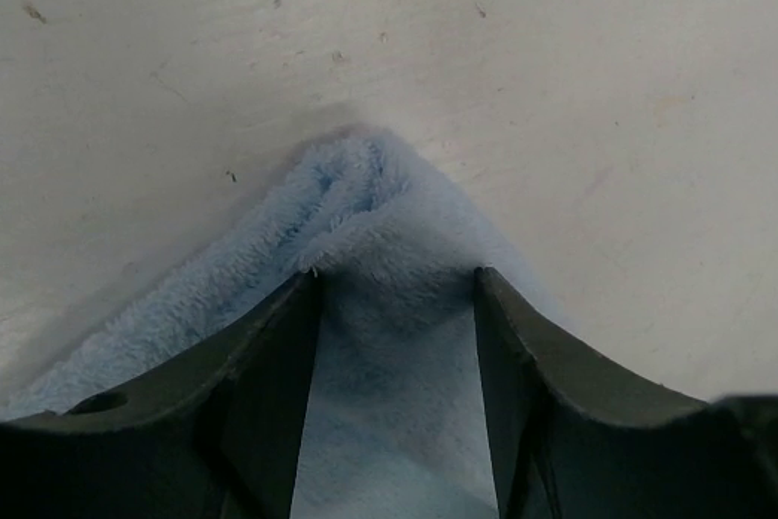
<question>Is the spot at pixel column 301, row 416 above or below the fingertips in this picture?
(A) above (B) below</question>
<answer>B</answer>
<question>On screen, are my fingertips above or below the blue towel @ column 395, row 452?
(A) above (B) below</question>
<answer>A</answer>
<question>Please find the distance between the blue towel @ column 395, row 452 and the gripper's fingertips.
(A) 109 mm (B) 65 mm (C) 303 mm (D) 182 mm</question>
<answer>B</answer>
